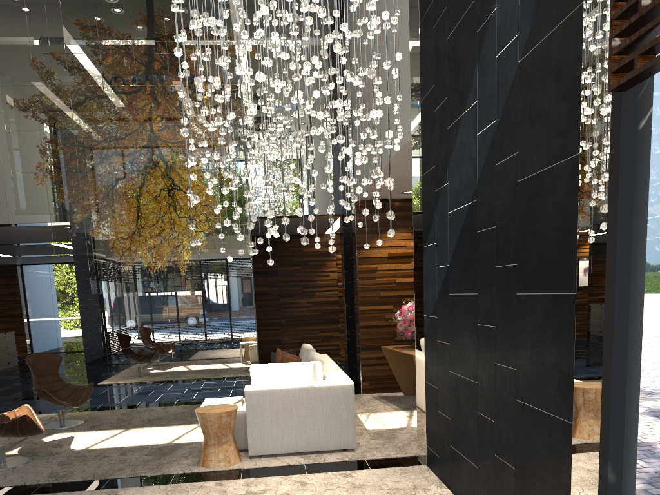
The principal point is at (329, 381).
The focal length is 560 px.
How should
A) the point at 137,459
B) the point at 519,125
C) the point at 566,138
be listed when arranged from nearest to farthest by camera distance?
the point at 566,138 → the point at 519,125 → the point at 137,459

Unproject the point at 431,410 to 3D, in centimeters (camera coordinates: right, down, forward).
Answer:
(84, 25, 459)

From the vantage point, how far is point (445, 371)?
4.14 metres

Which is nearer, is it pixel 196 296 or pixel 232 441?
pixel 232 441

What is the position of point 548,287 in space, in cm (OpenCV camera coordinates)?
(100, -43, 254)

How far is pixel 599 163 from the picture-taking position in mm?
2109

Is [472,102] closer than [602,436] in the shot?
No

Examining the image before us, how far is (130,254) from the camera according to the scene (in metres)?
8.06

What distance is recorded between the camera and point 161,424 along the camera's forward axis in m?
6.87

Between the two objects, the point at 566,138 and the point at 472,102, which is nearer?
the point at 566,138

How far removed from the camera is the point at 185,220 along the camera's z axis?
8.07 metres

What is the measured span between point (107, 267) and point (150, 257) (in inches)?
24.6

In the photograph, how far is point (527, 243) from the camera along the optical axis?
273cm

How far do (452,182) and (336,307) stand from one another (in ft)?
28.2

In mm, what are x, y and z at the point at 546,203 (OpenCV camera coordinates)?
(982, -802, 2517)

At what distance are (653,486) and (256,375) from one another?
3.92m

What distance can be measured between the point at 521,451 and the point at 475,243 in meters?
1.30

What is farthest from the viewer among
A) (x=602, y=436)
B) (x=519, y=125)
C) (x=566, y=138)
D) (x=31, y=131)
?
(x=31, y=131)

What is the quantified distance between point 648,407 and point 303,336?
1061cm

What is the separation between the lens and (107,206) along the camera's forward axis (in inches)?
312

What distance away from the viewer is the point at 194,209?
26.5ft

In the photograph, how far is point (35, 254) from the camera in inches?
557

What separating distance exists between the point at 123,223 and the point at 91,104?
5.37 feet
